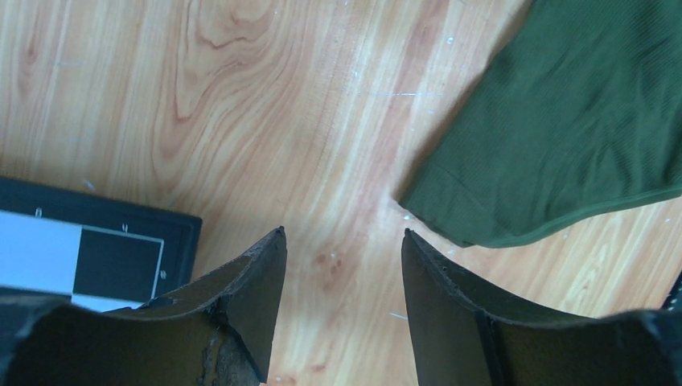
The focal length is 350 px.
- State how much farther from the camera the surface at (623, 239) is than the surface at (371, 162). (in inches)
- Something like 2.0 inches.
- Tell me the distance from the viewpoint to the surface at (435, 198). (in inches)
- Roughly 7.9 inches from the viewpoint.
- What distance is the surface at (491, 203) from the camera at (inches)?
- The camera is 8.2 inches from the surface at (491, 203).
